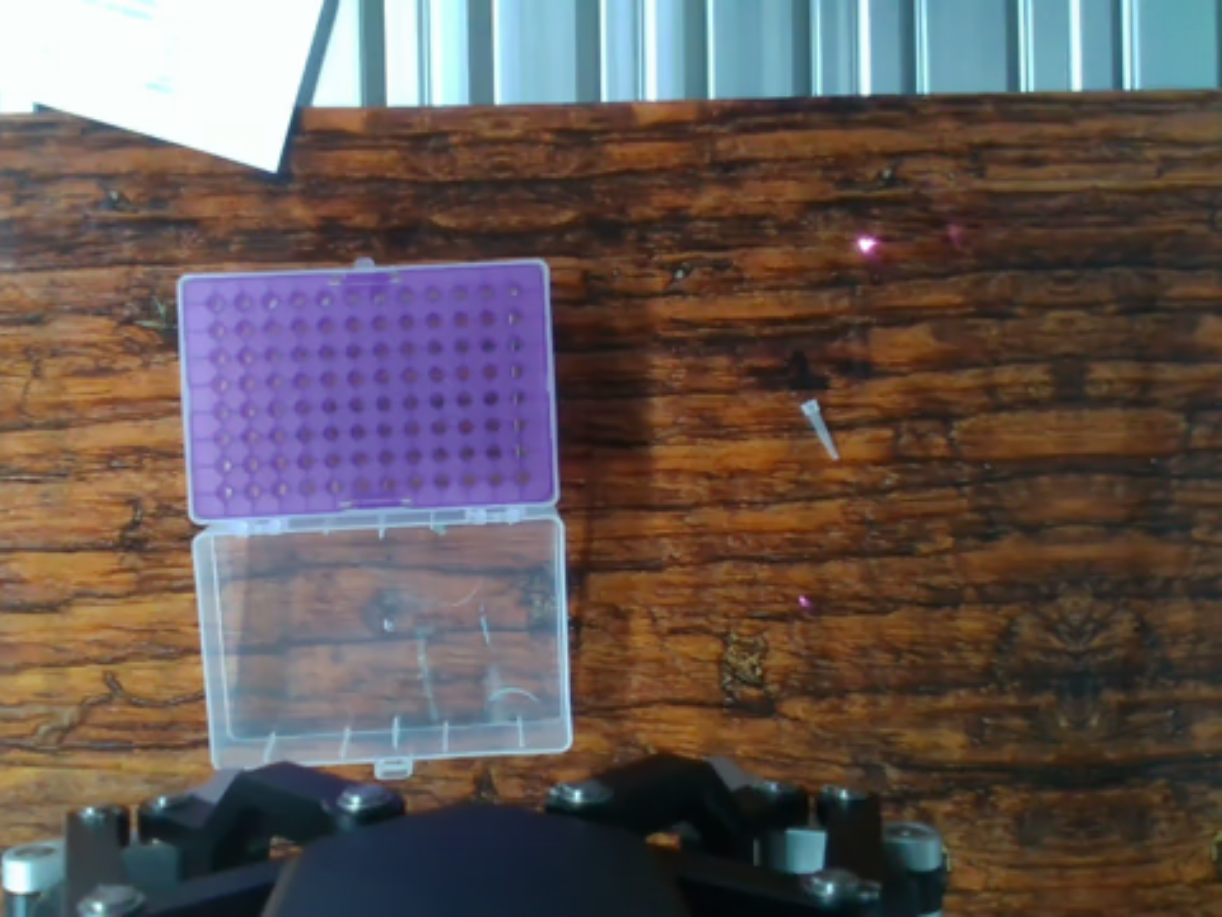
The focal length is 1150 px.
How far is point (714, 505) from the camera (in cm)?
42.7
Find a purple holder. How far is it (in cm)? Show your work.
Position in the image: (367, 370)
Edges: (183, 399), (554, 381)
Size in pixels = √((554 − 183)² + (399 − 381)²) = 371 px
Physical size ≈ 12.2 cm
Distance from the camera = focal length × physical size ÷ size in pixels = 1150 × 12.2 ÷ 371 = 37.8 cm
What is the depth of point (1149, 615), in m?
0.430
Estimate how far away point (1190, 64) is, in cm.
43.1
